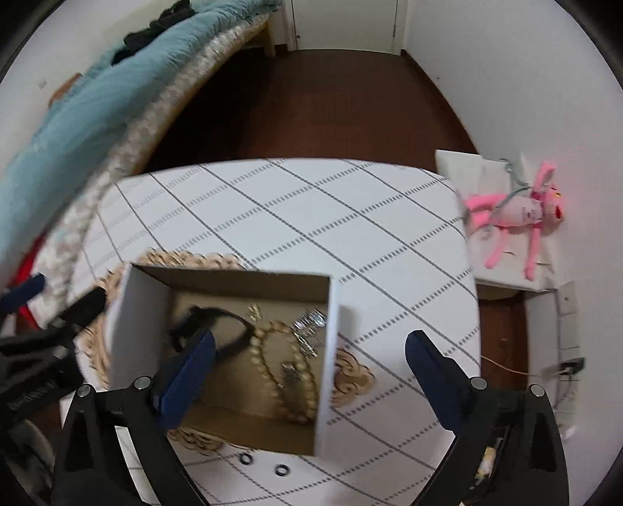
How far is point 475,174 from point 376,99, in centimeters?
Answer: The actual distance between point 475,174 and point 376,99 is close to 77.9 centimeters.
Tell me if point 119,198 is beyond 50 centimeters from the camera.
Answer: No.
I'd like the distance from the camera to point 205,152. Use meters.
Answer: Looking through the camera, point 205,152 is about 0.919 meters away.
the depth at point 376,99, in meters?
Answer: Measured from the camera, point 376,99 is 1.016 meters away.
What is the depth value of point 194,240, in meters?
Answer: From the viewpoint of this photo, point 194,240 is 0.248 meters away.
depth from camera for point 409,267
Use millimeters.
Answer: Point 409,267 is at a depth of 223 millimeters.
